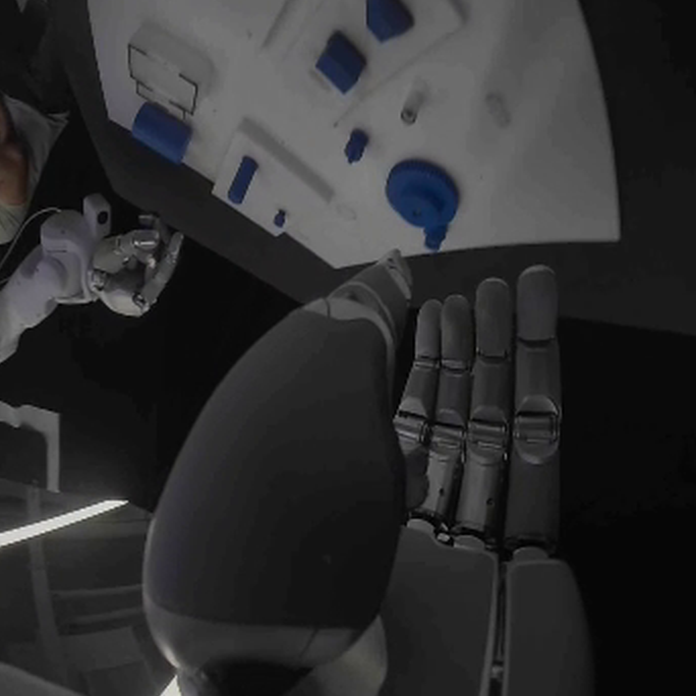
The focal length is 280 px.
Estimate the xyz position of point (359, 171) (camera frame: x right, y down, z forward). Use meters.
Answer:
(0.009, -0.123, 0.223)

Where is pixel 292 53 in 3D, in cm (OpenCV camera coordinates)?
(-3.4, -14.3, 13.1)

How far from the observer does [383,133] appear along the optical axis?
17.6 centimetres

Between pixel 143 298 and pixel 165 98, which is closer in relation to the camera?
pixel 165 98

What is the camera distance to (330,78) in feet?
0.407

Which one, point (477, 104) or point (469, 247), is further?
point (469, 247)

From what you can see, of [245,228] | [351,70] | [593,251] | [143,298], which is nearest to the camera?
[351,70]

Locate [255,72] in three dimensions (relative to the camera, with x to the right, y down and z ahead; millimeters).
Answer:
(-68, -161, 158)

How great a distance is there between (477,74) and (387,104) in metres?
0.061

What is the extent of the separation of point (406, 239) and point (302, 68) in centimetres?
17.8

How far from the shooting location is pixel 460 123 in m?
0.143

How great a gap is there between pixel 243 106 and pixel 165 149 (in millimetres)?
99

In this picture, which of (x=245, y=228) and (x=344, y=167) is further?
(x=245, y=228)

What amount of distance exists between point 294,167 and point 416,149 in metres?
0.117

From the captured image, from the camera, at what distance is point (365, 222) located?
28.9 cm

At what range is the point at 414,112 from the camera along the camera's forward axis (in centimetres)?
13.9

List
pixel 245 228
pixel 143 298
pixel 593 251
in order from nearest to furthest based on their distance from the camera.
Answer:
pixel 593 251
pixel 143 298
pixel 245 228

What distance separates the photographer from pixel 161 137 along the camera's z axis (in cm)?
21.1

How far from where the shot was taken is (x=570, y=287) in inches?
8.41

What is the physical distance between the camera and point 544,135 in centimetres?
11.9

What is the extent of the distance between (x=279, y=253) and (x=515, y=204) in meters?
0.407

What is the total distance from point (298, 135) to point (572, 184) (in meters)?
0.211

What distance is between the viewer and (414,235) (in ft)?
0.888
